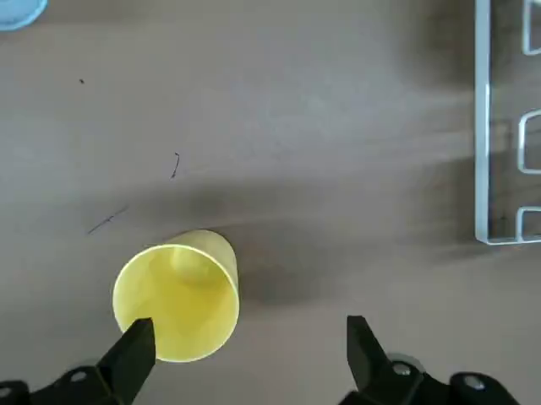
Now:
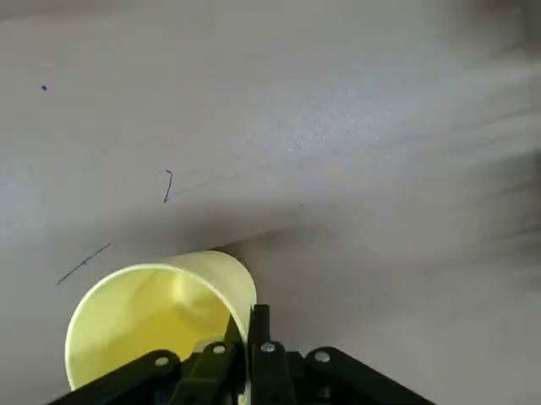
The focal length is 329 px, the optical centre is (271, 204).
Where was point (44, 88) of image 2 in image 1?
[81, 81]
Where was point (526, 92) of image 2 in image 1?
[452, 112]
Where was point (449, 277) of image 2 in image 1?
[384, 247]
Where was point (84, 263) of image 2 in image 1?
[108, 220]
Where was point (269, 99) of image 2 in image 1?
[257, 103]
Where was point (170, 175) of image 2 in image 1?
[177, 156]
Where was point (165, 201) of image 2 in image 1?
[173, 176]
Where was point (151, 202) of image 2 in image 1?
[162, 176]
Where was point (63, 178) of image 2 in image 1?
[94, 154]
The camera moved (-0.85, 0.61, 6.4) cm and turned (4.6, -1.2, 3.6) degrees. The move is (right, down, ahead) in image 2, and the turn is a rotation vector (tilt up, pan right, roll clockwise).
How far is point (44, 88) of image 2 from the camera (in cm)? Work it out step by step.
In image 1: (81, 81)
Lens distortion: small
With the camera's turn undone = (81, 81) rotated by (-4.6, 1.2, -3.6) degrees = (88, 123)
Shift in x = 88 - 44 = 44 px
Pixels from centre = 88 - 271 = -183 px
Depth = (focal length * move right - pixels from centre * move ahead) / shift = (329 * (-0.85) - (-183) * 6.4) / 44 = (-279.65 - (-1171.2)) / 44 = 891.55 / 44 = 20.3 cm
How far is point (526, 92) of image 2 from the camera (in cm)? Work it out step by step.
In image 1: (452, 112)
Lens distortion: small
With the camera's turn undone = (452, 112) rotated by (-4.6, 1.2, -3.6) degrees = (452, 128)
Shift in x = 452 - 526 = -74 px
Pixels from centre = 452 - 271 = 181 px
Depth = (focal length * move right - pixels from centre * move ahead) / shift = (329 * (-0.85) - 181 * 6.4) / (-74) = (-279.65 - 1158.4) / (-74) = -1438.05 / (-74) = 19.4 cm
